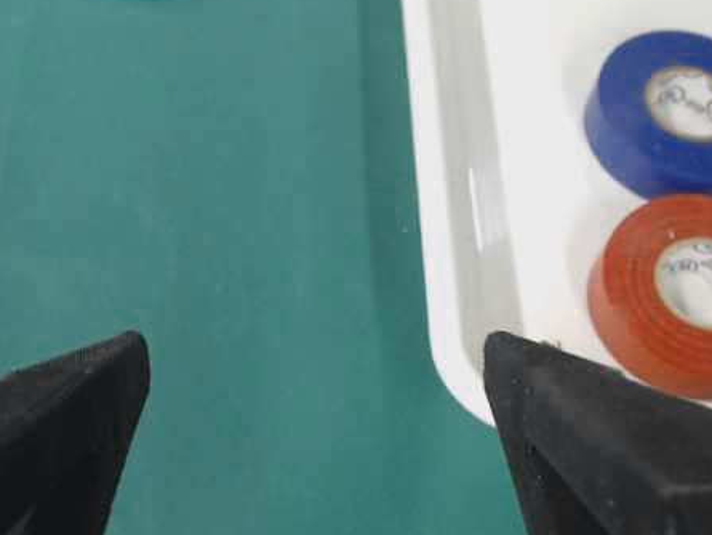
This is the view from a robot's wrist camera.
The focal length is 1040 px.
The distance from the camera to pixel [380, 148] comes out to 16 in.
Along the camera's viewing axis, pixel [444, 162] is 14 in out.
The distance from the camera to pixel [557, 136] is 16 in.
The picture puts pixel [74, 56] at a depth of 16 in.
The z-distance from the camera to pixel [229, 311] is 14 in.
Of pixel [452, 241] and pixel [581, 8], the one in front from the camera's view is pixel [452, 241].
